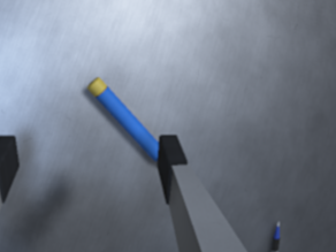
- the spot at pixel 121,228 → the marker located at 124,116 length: 9.5cm
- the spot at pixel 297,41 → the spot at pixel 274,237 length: 20.8cm
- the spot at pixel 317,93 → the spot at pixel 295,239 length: 16.7cm
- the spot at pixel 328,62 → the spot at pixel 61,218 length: 32.9cm
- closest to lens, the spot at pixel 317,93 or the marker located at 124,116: The marker located at 124,116
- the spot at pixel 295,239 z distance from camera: 36.6cm
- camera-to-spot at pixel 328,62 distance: 36.6cm
